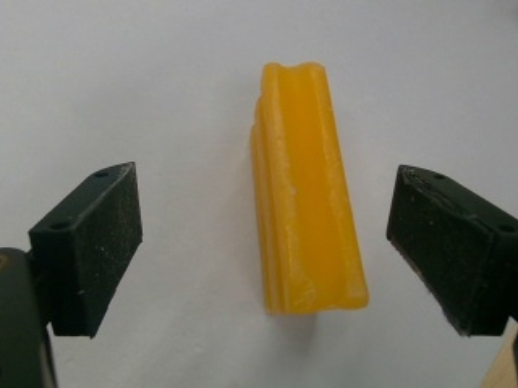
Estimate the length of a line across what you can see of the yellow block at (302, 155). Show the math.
Physical span: about 10.7 cm
Edge pixels: (293, 66), (318, 310)
Span in pixels = sqrt((318 - 293)^2 + (310 - 66)^2) = 245 px
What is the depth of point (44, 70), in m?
0.229
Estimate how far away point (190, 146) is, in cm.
21.7
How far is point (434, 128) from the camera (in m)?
0.232
